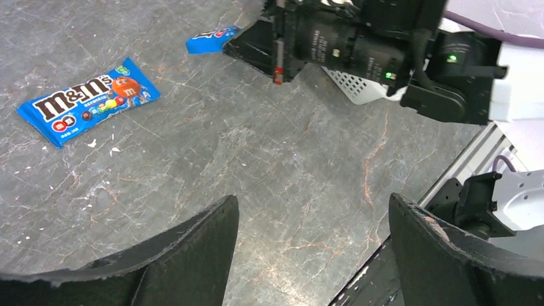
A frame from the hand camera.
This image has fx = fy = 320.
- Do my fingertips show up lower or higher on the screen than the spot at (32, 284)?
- Higher
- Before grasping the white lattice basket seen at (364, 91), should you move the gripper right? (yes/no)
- Yes
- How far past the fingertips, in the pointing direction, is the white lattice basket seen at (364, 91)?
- 0.323 meters
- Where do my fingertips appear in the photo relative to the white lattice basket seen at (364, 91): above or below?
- Below
